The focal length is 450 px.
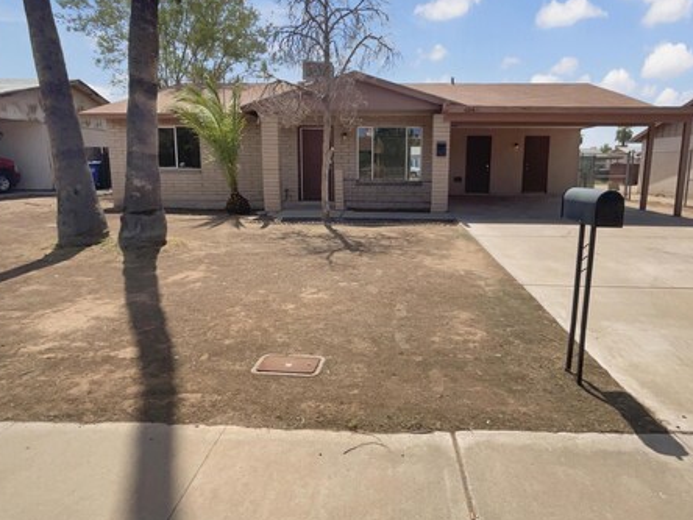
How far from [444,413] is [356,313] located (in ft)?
6.89

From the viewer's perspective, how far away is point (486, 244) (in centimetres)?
872

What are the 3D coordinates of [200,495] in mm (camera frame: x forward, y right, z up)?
(2422, -722, -1174)

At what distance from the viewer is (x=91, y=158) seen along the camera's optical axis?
21.1 metres

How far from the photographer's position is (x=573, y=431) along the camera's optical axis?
2838 millimetres

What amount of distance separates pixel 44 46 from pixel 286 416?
7.94m

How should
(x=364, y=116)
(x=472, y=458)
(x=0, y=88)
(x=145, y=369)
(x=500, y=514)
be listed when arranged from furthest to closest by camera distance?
(x=0, y=88) → (x=364, y=116) → (x=145, y=369) → (x=472, y=458) → (x=500, y=514)

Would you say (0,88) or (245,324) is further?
(0,88)

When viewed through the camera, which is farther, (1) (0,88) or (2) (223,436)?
(1) (0,88)

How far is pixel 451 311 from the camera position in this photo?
199 inches

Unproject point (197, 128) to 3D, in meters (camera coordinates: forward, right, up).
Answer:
(11.79, -3.82, 3.42)

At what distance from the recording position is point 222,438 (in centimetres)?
289

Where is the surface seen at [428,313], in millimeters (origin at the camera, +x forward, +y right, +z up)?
(5024, 924, -576)

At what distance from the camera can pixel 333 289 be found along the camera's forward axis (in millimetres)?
5942

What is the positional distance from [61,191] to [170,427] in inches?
275

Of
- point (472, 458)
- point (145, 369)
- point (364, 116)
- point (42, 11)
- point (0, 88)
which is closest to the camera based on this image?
point (472, 458)

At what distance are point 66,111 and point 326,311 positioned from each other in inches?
243

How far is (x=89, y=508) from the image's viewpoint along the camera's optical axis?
7.77 ft

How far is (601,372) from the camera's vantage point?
3.61 metres

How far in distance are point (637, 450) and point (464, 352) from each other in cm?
155

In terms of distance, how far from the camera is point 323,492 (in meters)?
2.41

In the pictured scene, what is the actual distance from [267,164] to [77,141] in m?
5.25

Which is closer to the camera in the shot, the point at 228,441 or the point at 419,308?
the point at 228,441
